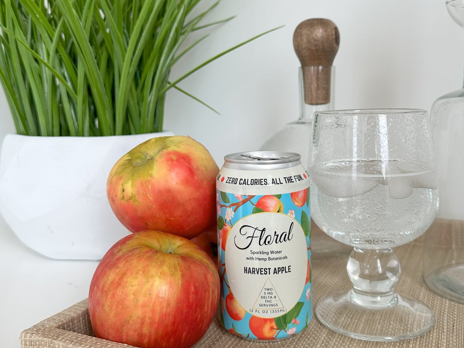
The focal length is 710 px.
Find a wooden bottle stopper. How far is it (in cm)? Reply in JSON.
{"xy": [316, 57], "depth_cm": 61.0}
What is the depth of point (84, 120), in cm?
63.5
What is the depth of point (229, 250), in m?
0.47
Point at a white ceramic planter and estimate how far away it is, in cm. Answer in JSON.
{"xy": [62, 192], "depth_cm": 62.1}
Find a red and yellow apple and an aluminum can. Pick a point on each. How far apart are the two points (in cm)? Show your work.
Red and yellow apple: pixel (154, 293), depth ≈ 43.0 cm
Aluminum can: pixel (265, 244), depth ≈ 45.5 cm
Offset across the image ≈ 7.3 cm
Depth offset = 45.5 - 43.0 = 2.5 cm
Straight-line distance = √(offset across the image² + depth offset²) = √(7.3² + 2.5²) = 7.7 cm
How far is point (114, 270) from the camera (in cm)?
44.0
